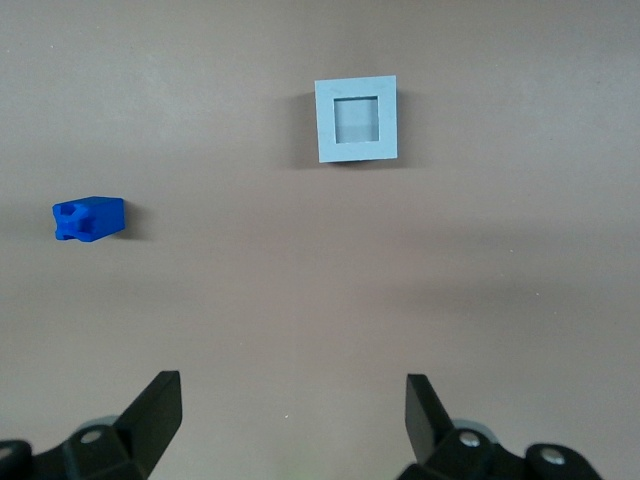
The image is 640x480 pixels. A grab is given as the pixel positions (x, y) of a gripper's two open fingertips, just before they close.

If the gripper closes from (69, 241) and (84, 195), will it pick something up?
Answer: Yes

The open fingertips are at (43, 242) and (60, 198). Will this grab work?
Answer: No

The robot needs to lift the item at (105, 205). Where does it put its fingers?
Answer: [[78, 190], [88, 249]]

